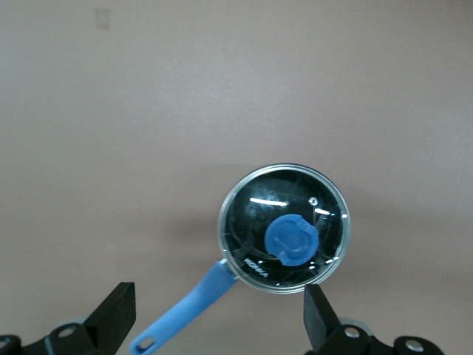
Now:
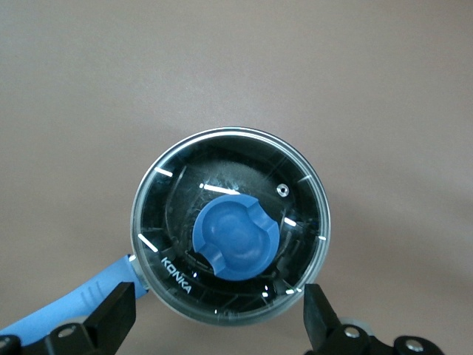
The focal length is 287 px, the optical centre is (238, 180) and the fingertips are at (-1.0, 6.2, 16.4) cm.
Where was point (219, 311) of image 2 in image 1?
[281, 284]
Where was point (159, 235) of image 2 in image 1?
[240, 246]
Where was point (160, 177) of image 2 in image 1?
[232, 209]
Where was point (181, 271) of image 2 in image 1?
[259, 265]
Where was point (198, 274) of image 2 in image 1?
[270, 264]
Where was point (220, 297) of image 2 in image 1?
[281, 275]
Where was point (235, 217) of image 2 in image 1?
[289, 228]
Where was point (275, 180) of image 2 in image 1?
[307, 194]
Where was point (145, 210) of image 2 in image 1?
[227, 232]
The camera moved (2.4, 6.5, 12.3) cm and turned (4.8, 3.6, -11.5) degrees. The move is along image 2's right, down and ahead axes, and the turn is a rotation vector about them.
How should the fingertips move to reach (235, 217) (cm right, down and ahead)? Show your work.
In image 1: (289, 228)
Lens distortion: small
Corrected for the turn = (289, 228) rotated by (-4.8, -3.6, 11.5) degrees = (258, 260)
Disparity in y = 260 - 217 = 43 px
Pixels from centre = 260 - 180 = 80 px
Depth = (focal length * move down - pixels from centre * move ahead) / disparity = (287 * 6.5 - 80 * 12.3) / 43 = (1865.5 - 984) / 43 = 881.5 / 43 = 20.5 cm
Right of the camera = (x - centre x) * depth / focal length = (235 - 238) * 20.5 / 287 = -0.2 cm
Down from the camera = (y - centre y) * depth / focal length = (217 - 180) * 20.5 / 287 = 2.6 cm
From the fingertips = (right, down, depth) - fingertips = (-0.2, 2.6, 20.5) - (-1.0, 6.2, 16.4) = (0.8, -3.6, 4.1) cm
Would the fingertips close on that exact spot? no
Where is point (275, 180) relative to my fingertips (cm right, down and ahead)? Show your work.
In image 1: (307, 194)
Lens distortion: small
Corrected for the turn = (307, 194) rotated by (-4.8, -3.6, 11.5) degrees = (282, 229)
Disparity in y = 229 - 180 = 49 px
Pixels from centre = 229 - 180 = 49 px
Depth = (focal length * move down - pixels from centre * move ahead) / disparity = (287 * 6.5 - 49 * 12.3) / 49 = (1865.5 - 602.7) / 49 = 1262.8 / 49 = 25.8 cm
Right of the camera = (x - centre x) * depth / focal length = (275 - 238) * 25.8 / 287 = 3.3 cm
Down from the camera = (y - centre y) * depth / focal length = (180 - 180) * 25.8 / 287 = 0.0 cm
From the fingertips = (right, down, depth) - fingertips = (3.3, 0.0, 25.8) - (-1.0, 6.2, 16.4) = (4.3, -6.2, 9.4) cm
Would the fingertips close on that exact spot? no
